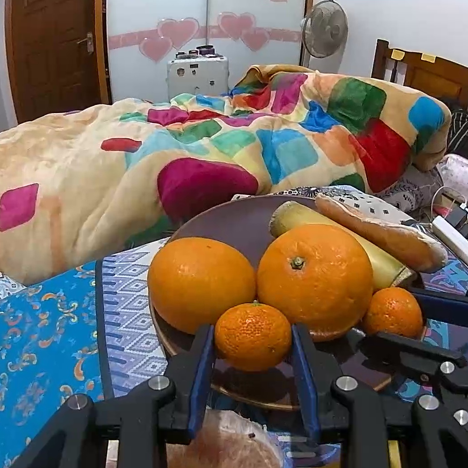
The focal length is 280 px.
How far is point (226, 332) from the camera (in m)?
0.11
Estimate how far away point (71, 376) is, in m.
0.14
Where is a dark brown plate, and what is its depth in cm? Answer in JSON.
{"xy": [235, 222], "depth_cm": 23.7}
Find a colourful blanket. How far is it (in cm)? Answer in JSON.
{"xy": [163, 160], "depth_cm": 36.3}
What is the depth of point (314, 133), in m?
0.54
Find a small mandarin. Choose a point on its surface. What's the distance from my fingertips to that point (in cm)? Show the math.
Where the fingertips would meet: pixel (254, 333), depth: about 13.1 cm
Small mandarin: pixel (253, 341), depth: about 10.4 cm
Ahead = object depth - fingertip depth = 10.4 - 13.1 = -2.7 cm
Right of the fingertips: about 0.0 cm
Down from the fingertips: about -0.4 cm
Straight-line distance = sqrt(ahead^2 + right^2 + down^2) = sqrt((-2.7)^2 + 0.0^2 + (-0.4)^2) = 2.7 cm
